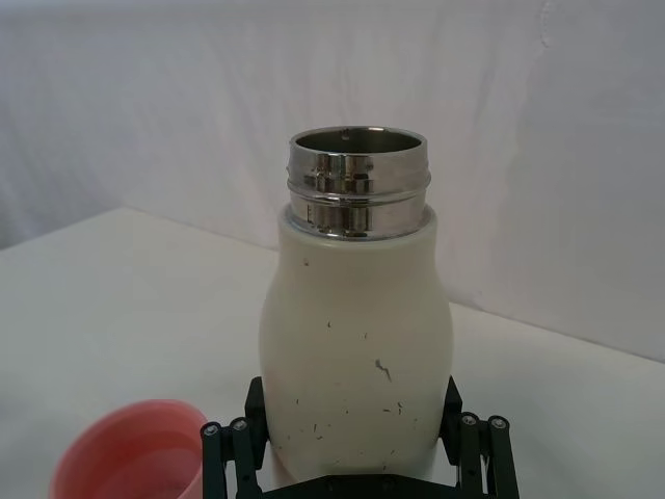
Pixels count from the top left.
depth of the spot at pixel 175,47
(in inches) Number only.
18.5
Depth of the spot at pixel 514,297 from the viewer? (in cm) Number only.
39.6
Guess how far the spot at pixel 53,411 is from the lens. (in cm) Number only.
31.8
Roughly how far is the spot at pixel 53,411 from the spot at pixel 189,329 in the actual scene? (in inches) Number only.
5.0
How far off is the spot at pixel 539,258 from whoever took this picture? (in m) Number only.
0.365
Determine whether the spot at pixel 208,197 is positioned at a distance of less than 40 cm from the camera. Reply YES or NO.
NO.
